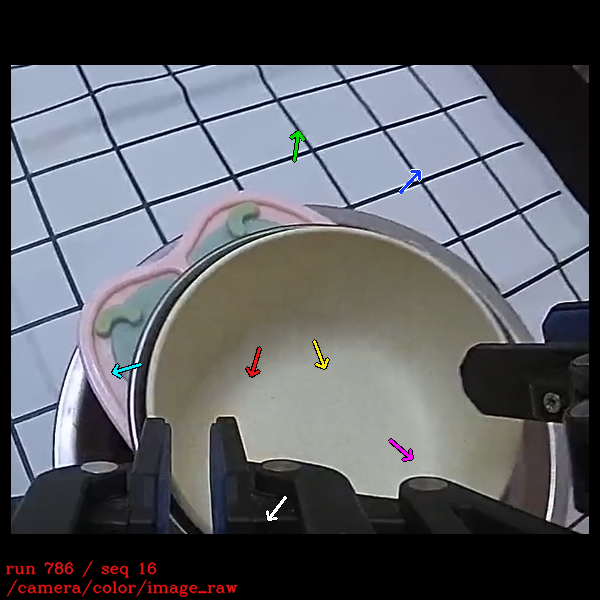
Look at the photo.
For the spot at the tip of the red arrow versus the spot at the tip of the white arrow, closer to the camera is the spot at the tip of the white arrow.
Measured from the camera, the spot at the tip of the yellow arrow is 23.3cm away.
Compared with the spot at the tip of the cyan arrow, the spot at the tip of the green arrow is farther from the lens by 15.0cm.
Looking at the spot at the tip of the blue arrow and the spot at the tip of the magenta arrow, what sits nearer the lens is the spot at the tip of the magenta arrow.
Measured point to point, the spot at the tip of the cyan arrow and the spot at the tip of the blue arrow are 22.0cm apart.
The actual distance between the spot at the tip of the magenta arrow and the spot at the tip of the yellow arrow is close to 4.5cm.
